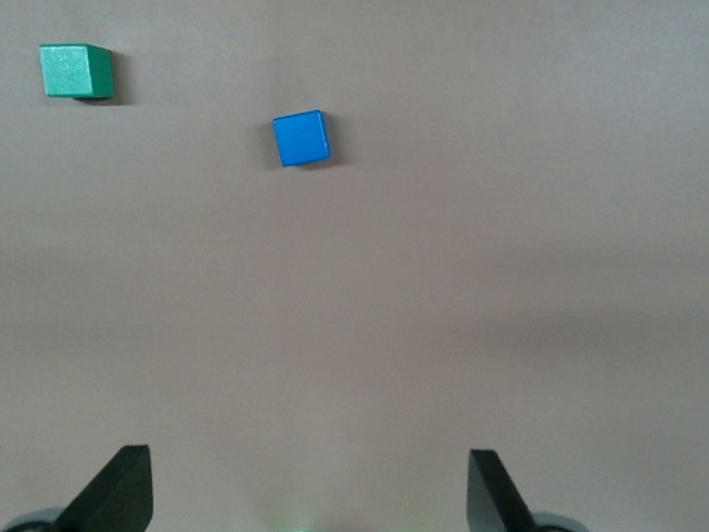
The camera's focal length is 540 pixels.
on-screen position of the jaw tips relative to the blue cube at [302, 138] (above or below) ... below
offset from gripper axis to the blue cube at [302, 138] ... 3.5 cm to the left, 14.3 cm up
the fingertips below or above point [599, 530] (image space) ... above
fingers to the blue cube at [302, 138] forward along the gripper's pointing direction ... 40.5 cm
